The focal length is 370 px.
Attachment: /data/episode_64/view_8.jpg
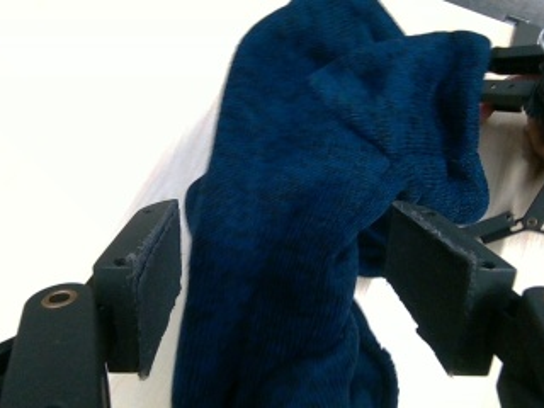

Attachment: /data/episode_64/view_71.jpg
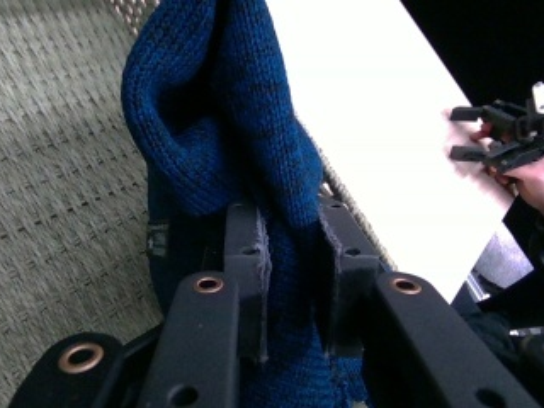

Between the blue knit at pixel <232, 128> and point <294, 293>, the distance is 0.048 m.
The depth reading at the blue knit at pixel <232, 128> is 0.101 m.
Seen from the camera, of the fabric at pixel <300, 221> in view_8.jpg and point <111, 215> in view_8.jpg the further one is point <111, 215> in view_8.jpg.
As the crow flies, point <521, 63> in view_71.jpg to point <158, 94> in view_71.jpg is 0.846 m.
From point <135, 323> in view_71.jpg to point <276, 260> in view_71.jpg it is 0.187 m.
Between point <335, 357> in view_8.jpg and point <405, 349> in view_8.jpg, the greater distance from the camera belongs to point <405, 349> in view_8.jpg.
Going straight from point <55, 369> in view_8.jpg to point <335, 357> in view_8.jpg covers 0.108 m.
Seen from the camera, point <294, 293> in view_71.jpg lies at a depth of 0.097 m.
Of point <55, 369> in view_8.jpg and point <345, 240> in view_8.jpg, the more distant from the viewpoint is point <345, 240> in view_8.jpg.
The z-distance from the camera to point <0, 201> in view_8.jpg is 0.245 m.
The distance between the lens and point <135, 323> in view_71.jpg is 0.244 m.
